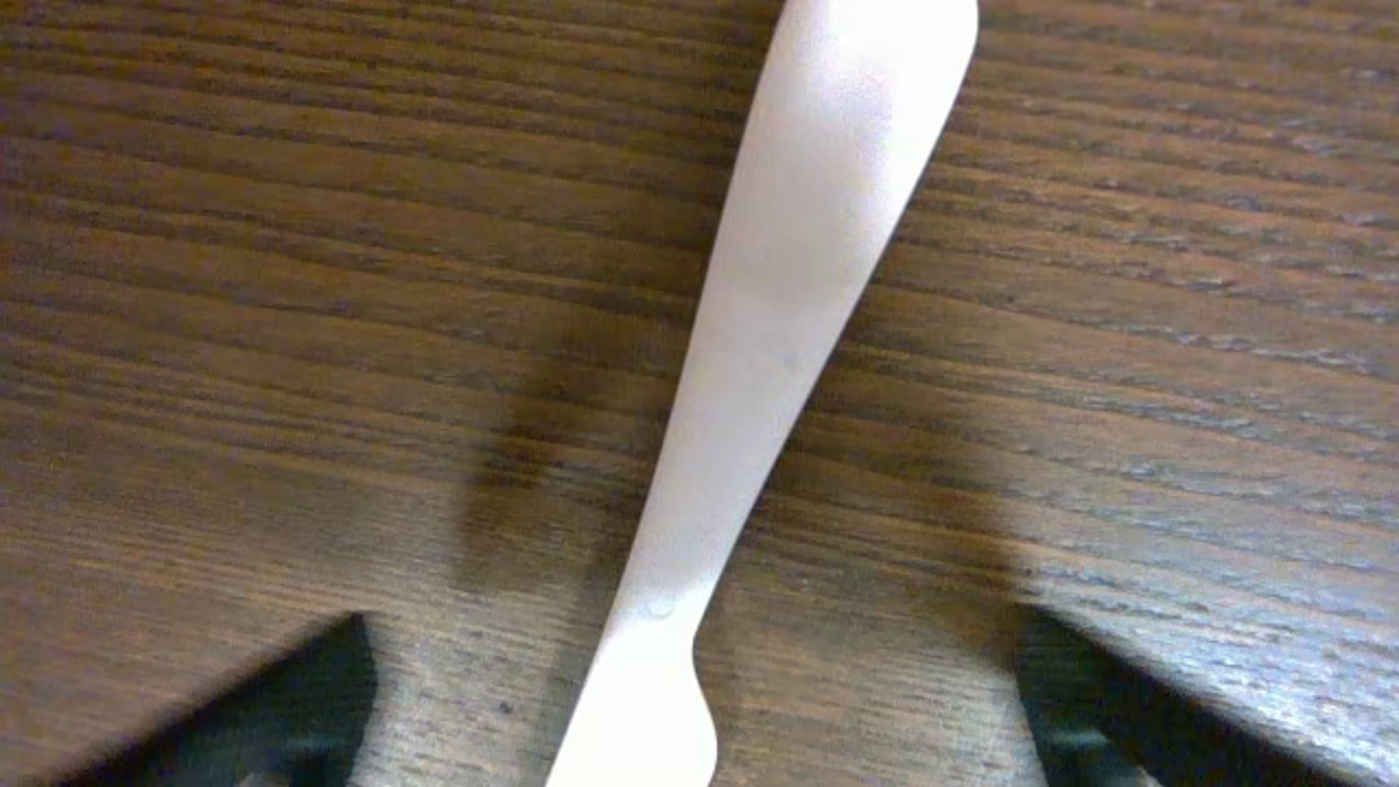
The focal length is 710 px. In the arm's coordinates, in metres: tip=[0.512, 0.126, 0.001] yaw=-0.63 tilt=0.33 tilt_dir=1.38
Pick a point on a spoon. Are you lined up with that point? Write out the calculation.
Spoon: at (866, 55)
Going straight down, the gripper lands at: (702, 625)
Error right in the picture ≈ 0.019 m
Error up in the picture ≈ 0.073 m
Picture right, in the arm's axes = (cos(yaw), sin(yaw)) = (cos(-0.63), sin(-0.63)) = (0.808, -0.589)
Picture up, in the arm's axes = (-sin(yaw), cos(yaw)) = (0.589, 0.808)
Move = error right × picture right + error up × picture up = 0.019 × (0.808, -0.589) + 0.073 × (0.589, 0.808) = (0.058, 0.048) m
Target = tip + move = (0.512, 0.126) + (0.058, 0.048) = (0.570, 0.174) m
Length of the move = √(0.058² + 0.048²) = 0.075 m
Lined up (within 0.02 m)? 0.075 ≥ 0.02, so no
